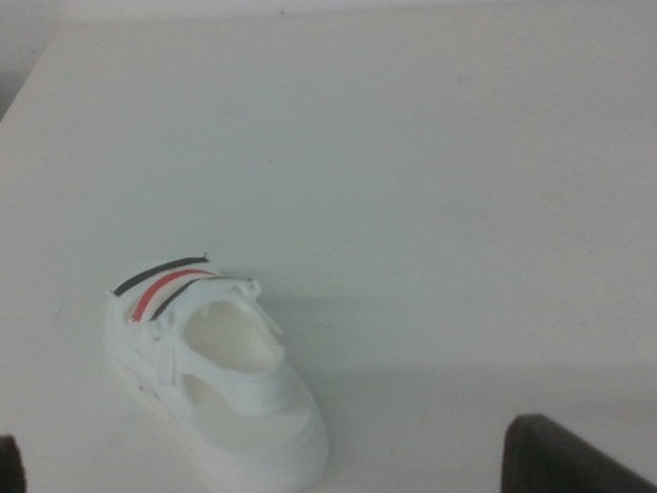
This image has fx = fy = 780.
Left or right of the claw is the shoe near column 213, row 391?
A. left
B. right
A.
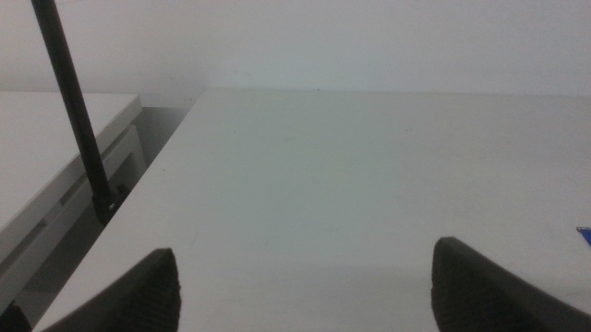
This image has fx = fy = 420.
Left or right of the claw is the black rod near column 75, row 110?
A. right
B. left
B.
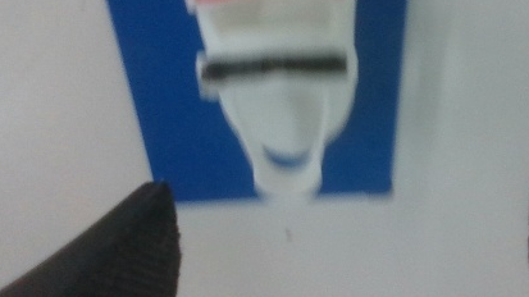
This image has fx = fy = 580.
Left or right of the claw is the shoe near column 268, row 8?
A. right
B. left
B.
